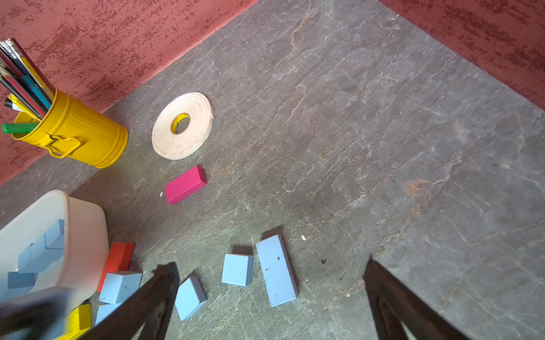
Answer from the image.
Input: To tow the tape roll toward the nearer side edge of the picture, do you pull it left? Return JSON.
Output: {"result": "yes"}
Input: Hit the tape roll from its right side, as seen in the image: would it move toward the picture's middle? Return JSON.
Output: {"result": "no"}
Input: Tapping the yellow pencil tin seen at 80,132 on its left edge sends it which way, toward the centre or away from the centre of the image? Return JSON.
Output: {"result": "toward the centre"}
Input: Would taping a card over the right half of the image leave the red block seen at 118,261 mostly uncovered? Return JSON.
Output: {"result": "yes"}
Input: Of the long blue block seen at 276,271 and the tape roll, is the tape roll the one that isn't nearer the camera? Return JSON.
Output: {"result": "yes"}
